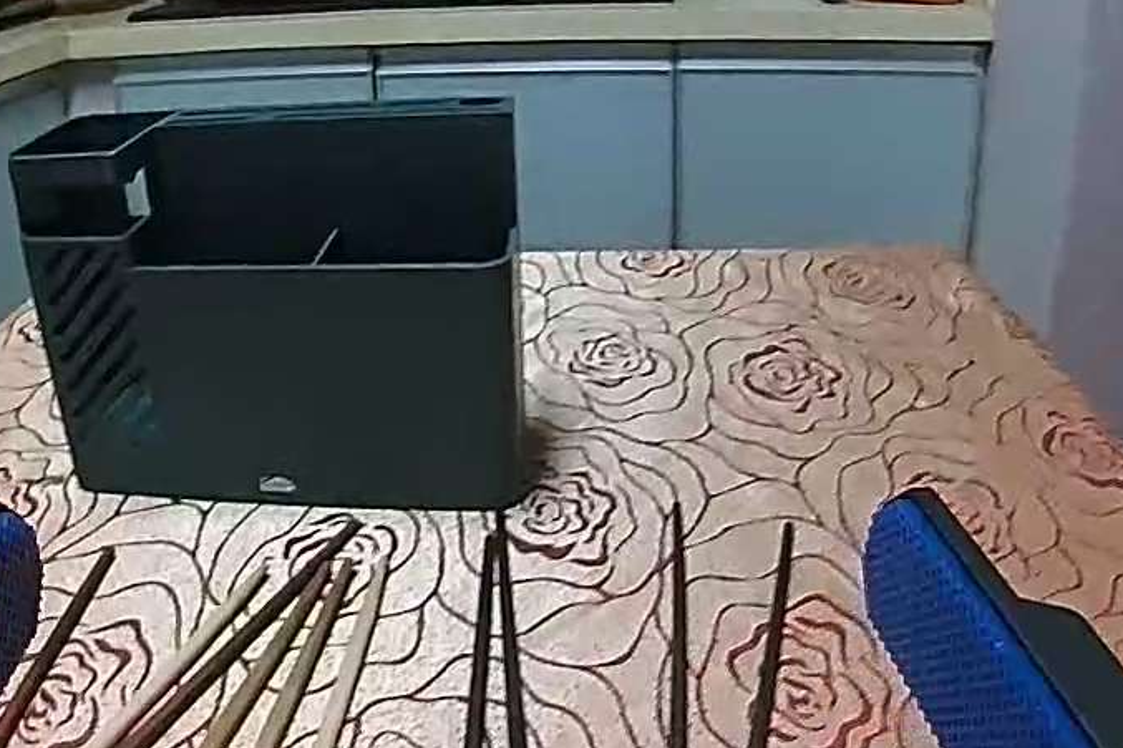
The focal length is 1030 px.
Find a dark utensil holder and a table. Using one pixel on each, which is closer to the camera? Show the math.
Dark utensil holder: pixel (294, 334), depth: about 40.7 cm
Table: pixel (875, 400), depth: about 48.8 cm
Comparison: 40.7 < 48.8
Closer: dark utensil holder
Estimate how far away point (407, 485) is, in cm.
42.6
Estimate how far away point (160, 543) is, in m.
0.411
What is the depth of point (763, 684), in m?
0.309
